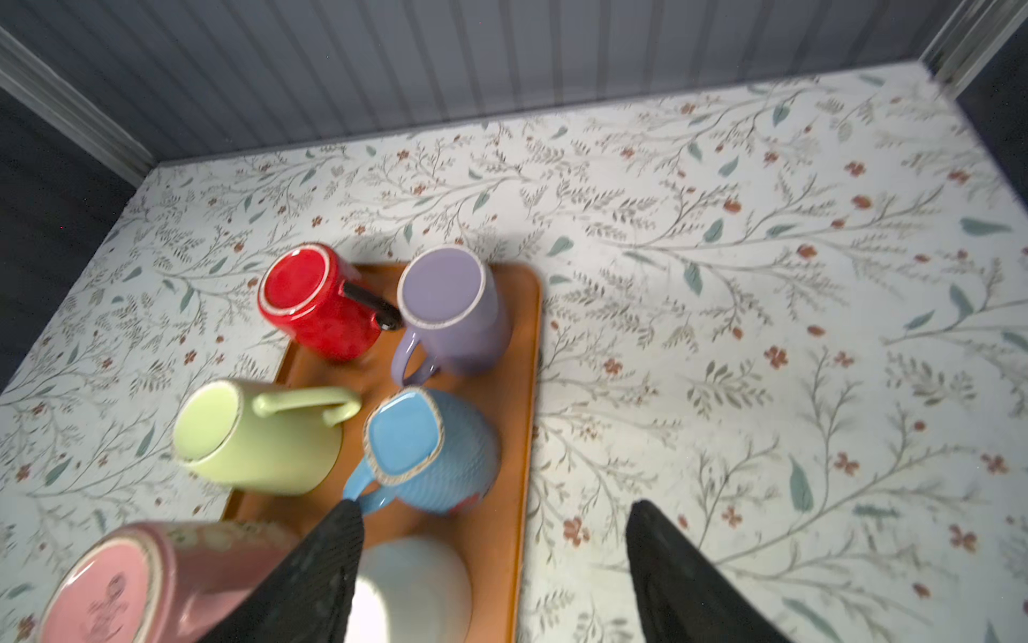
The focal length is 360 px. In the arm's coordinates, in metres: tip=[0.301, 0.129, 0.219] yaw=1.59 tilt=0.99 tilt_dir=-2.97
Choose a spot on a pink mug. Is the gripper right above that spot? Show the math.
Pink mug: at (162, 579)
Going straight down, the gripper lands at: (554, 524)
Error right in the image ≈ -0.212 m
Error up in the image ≈ -0.025 m
Image right, in the arm's axes = (cos(yaw), sin(yaw)) = (cos(1.59), sin(1.59)) = (-0.019, 1.000)
Image up, in the arm's axes = (-sin(yaw), cos(yaw)) = (-1.000, -0.019)
Move = error right × image right + error up × image up = -0.212 × (-0.019, 1.000) + (-0.025) × (-1.000, -0.019) = (0.029, -0.212) m
New position = tip + move = (0.301, 0.129) + (0.029, -0.212) = (0.330, -0.083) m
Distance to move = √(0.029² + (-0.212)²) = 0.214 m
Lined up (within 0.02 m)? 0.214 ≥ 0.02, so no
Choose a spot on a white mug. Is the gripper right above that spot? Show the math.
White mug: at (412, 592)
Going straight down, the gripper lands at: (554, 524)
Error right in the image ≈ -0.075 m
Error up in the image ≈ -0.032 m
Image right, in the arm's axes = (cos(yaw), sin(yaw)) = (cos(1.59), sin(1.59)) = (-0.019, 1.000)
Image up, in the arm's axes = (-sin(yaw), cos(yaw)) = (-1.000, -0.019)
Move = error right × image right + error up × image up = -0.075 × (-0.019, 1.000) + (-0.032) × (-1.000, -0.019) = (0.033, -0.074) m
New position = tip + move = (0.301, 0.129) + (0.033, -0.074) = (0.334, 0.055) m
Distance to move = √(0.033² + (-0.074)²) = 0.081 m
Lined up (within 0.02 m)? 0.081 ≥ 0.02, so no
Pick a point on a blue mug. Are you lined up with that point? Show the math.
Blue mug: at (430, 458)
Going straight down, the gripper lands at: (554, 524)
Error right in the image ≈ -0.060 m
Error up in the image ≈ 0.031 m
Image right, in the arm's axes = (cos(yaw), sin(yaw)) = (cos(1.59), sin(1.59)) = (-0.019, 1.000)
Image up, in the arm's axes = (-sin(yaw), cos(yaw)) = (-1.000, -0.019)
Move = error right × image right + error up × image up = -0.060 × (-0.019, 1.000) + 0.031 × (-1.000, -0.019) = (-0.030, -0.061) m
New position = tip + move = (0.301, 0.129) + (-0.030, -0.061) = (0.271, 0.068) m
Distance to move = √((-0.030)² + (-0.061)²) = 0.068 m
Lined up (within 0.02 m)? 0.068 ≥ 0.02, so no
